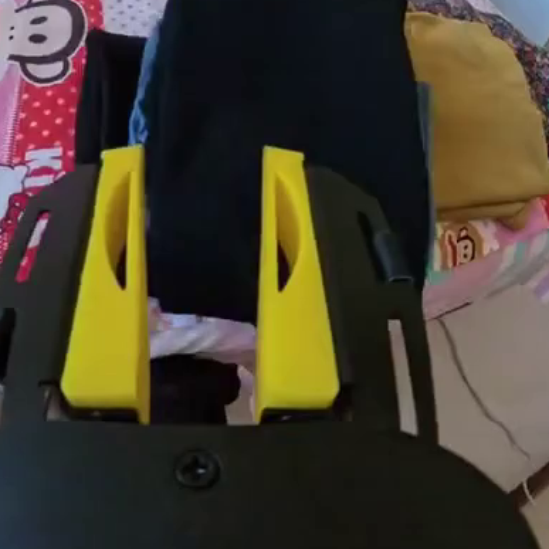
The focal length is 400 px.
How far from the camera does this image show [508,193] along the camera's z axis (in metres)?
0.389

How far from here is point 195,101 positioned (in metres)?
0.220

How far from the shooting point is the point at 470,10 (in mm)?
498

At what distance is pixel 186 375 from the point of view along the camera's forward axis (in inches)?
12.88

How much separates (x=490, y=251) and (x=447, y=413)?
72.4cm

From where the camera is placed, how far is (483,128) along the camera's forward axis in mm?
389

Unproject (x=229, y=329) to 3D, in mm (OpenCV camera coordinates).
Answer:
(-34, 43, 312)

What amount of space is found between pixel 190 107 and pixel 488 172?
324 millimetres

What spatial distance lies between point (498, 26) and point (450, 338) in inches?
30.22

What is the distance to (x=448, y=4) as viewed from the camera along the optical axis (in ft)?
1.605

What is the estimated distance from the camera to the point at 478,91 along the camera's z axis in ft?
1.303

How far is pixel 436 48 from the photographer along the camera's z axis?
407mm

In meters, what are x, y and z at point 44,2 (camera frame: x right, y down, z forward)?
(-0.280, -0.326, 0.356)

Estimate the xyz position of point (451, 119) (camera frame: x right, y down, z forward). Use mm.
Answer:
(194, -151, 387)

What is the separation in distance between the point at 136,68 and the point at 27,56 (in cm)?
16.0

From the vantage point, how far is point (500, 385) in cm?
106.1
